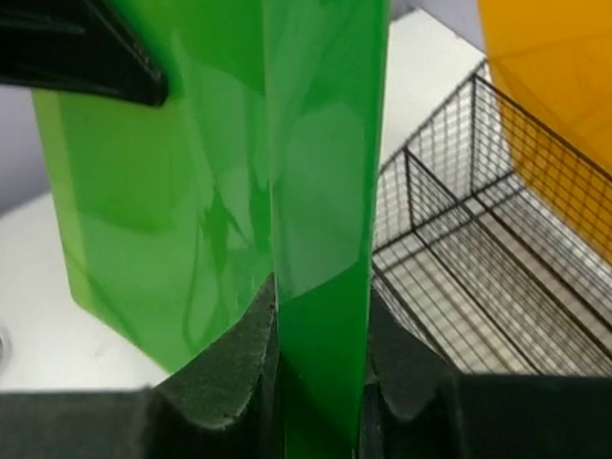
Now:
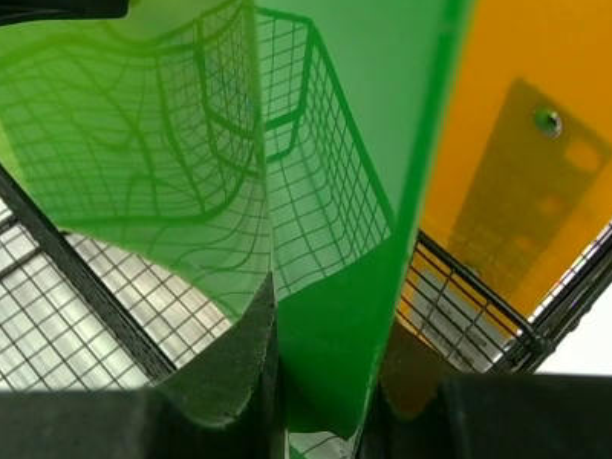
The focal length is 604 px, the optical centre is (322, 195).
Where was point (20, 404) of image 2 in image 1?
on the gripper
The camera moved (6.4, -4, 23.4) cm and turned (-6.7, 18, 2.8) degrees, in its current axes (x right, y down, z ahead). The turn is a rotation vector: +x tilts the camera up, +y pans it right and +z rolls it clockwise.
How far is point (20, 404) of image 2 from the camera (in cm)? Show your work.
Same point in image 1: it moves with the camera, so can't triangulate
Depth ~ 3.7 cm
